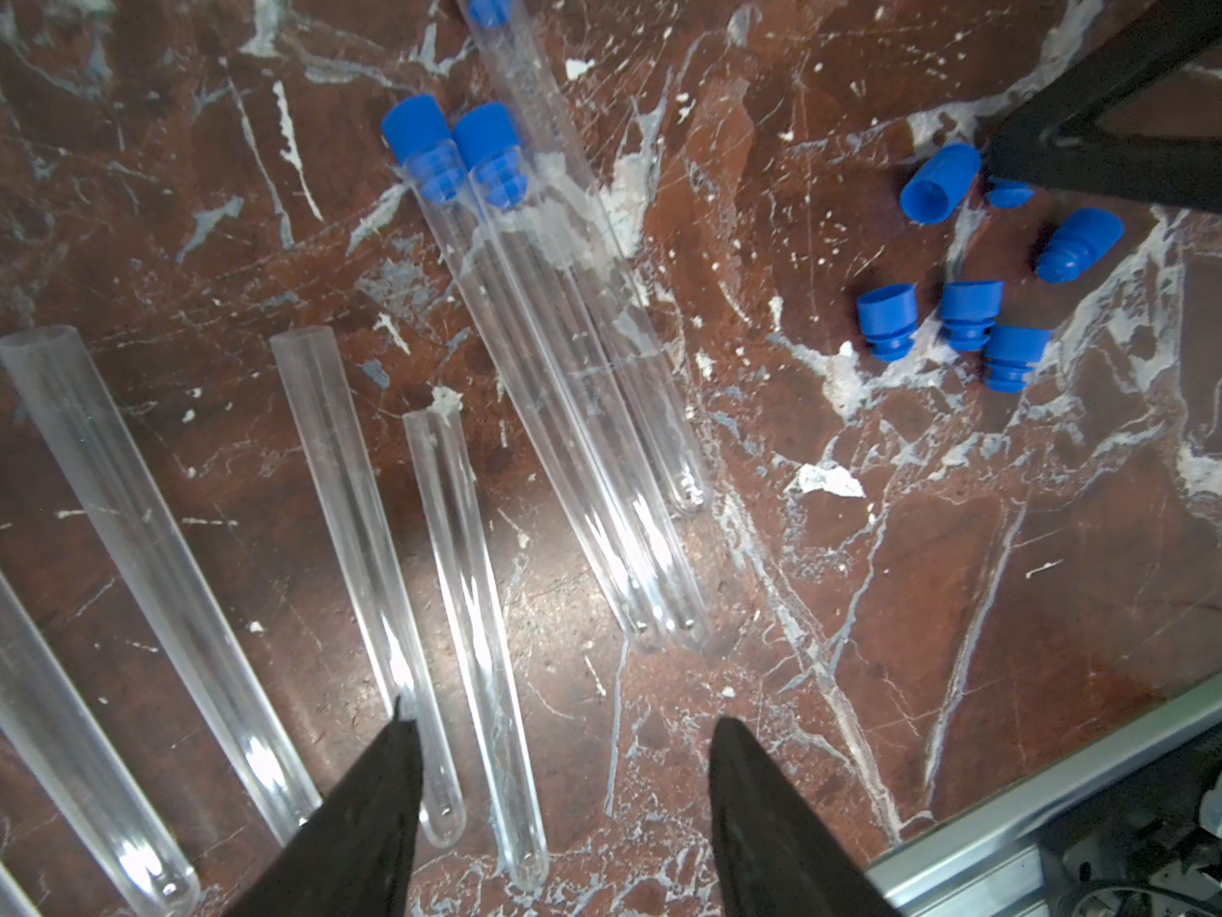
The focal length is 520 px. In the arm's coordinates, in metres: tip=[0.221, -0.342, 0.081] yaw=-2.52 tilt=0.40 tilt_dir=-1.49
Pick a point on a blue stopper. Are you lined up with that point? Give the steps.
Blue stopper: pixel (939, 186)
Where the gripper would land: (517, 597)
Error right in the picture ≈ 0.127 m
Error up in the picture ≈ 0.117 m
Picture right, in the arm's axes = (cos(yaw), sin(yaw)) = (cos(-2.52), sin(-2.52)) = (-0.813, -0.582)
Picture up, in the arm's axes = (-sin(yaw), cos(yaw)) = (0.582, -0.813)
Move = error right × picture right + error up × picture up = 0.127 × (-0.813, -0.582) + 0.117 × (0.582, -0.813) = (-0.035, -0.169) m
Goal = tip + move = (0.221, -0.342) + (-0.035, -0.169) = (0.186, -0.511) m
Length of the move = √((-0.035)² + (-0.169)²) = 0.173 m
Lined up (within 0.02 m)? 0.173 ≥ 0.02, so no
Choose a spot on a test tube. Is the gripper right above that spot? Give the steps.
Test tube: pixel (17, 701)
Where the gripper would land: (517, 597)
Error right in the picture ≈ -0.136 m
Error up in the picture ≈ -0.017 m
Picture right, in the arm's axes = (cos(yaw), sin(yaw)) = (cos(-2.52), sin(-2.52)) = (-0.813, -0.582)
Picture up, in the arm's axes = (-sin(yaw), cos(yaw)) = (0.582, -0.813)
Move = error right × picture right + error up × picture up = -0.136 × (-0.813, -0.582) + (-0.017) × (0.582, -0.813) = (0.101, 0.093) m
Goal = tip + move = (0.221, -0.342) + (0.101, 0.093) = (0.322, -0.249) m
Length of the move = √(0.101² + 0.093²) = 0.137 m
Lined up (within 0.02 m)? 0.137 ≥ 0.02, so no
